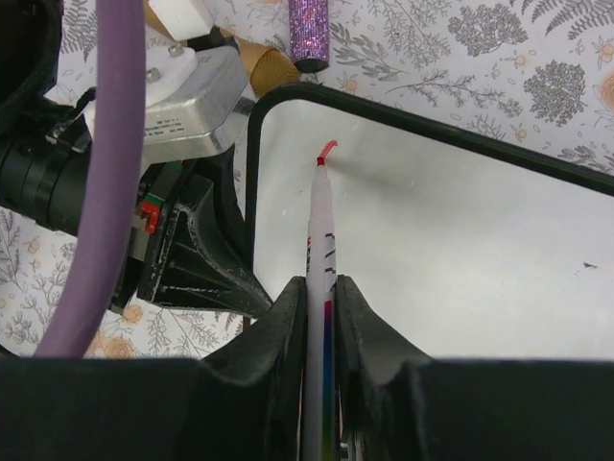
If I'm looking through this camera, how far away is the purple glittery stick near [309, 29]?
About 38.9 cm

Find the depth of the silver box near [186, 101].
About 14.1 cm

Work out how far the white marker near [319, 221] is from the camera's viewpoint.
About 14.8 cm

